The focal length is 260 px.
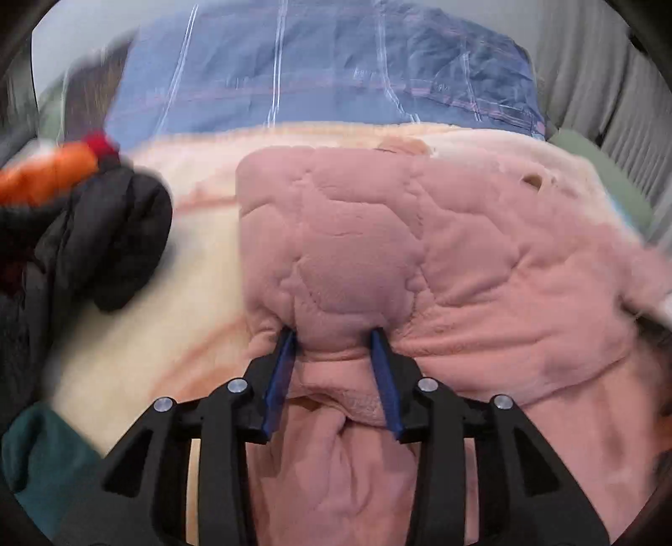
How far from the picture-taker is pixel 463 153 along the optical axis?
12.30 inches

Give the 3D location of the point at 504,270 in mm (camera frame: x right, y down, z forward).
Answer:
(91, -2, 114)

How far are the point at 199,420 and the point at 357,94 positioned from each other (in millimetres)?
708

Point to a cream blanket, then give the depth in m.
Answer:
[167,294], 0.135 m

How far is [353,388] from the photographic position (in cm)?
9.3

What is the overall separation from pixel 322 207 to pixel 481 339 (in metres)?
0.09

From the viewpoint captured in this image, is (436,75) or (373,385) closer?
(373,385)

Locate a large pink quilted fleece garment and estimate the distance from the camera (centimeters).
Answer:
(378, 234), 10.9 centimeters

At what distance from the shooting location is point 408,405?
69 millimetres

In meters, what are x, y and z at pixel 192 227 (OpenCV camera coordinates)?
(-0.106, -0.036, 0.177)

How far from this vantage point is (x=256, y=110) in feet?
1.79

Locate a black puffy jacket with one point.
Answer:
(105,243)

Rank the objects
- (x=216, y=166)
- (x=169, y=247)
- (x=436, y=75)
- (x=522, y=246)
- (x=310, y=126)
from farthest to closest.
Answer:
(x=436, y=75), (x=310, y=126), (x=216, y=166), (x=169, y=247), (x=522, y=246)

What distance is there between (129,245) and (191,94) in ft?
2.19

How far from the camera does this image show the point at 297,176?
125 millimetres

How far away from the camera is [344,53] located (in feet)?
1.78

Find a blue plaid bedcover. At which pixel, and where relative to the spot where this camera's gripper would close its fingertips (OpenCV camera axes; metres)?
(315,71), offset (-0.042, -0.589, 0.417)

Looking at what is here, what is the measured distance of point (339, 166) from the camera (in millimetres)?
124

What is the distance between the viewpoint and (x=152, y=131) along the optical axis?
1.544 ft

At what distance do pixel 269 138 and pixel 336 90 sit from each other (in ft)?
1.03

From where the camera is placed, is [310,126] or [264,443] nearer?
[264,443]
